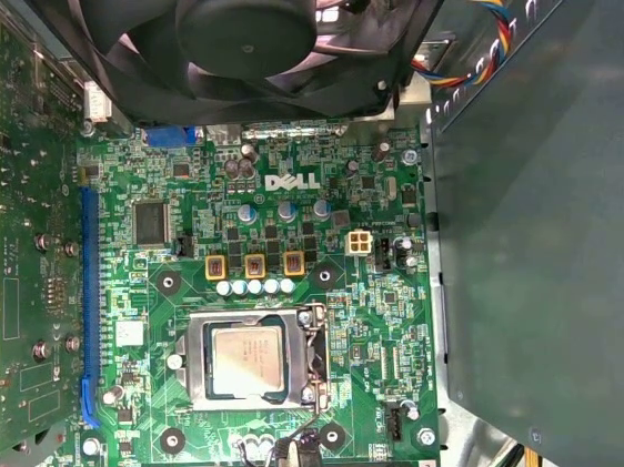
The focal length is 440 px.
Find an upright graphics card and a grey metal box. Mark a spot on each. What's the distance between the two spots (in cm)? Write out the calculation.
Upright graphics card: at (26, 278), depth ≈ 15.8 cm
Grey metal box: at (524, 278), depth ≈ 14.2 cm
Gap in the image plane ≈ 17.1 cm
Depth gap = 15.8 − 14.2 = 1.6 cm
Straight-line distance = √(gap in the image plane² + depth gap²) = √(17.1² + 1.6²) = 17.2 cm
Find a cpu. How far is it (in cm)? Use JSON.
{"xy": [248, 362], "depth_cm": 20.3}
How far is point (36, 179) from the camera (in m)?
0.167
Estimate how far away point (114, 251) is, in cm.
21.5
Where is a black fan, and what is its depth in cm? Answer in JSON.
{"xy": [248, 46], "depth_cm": 11.7}
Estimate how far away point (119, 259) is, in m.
0.214
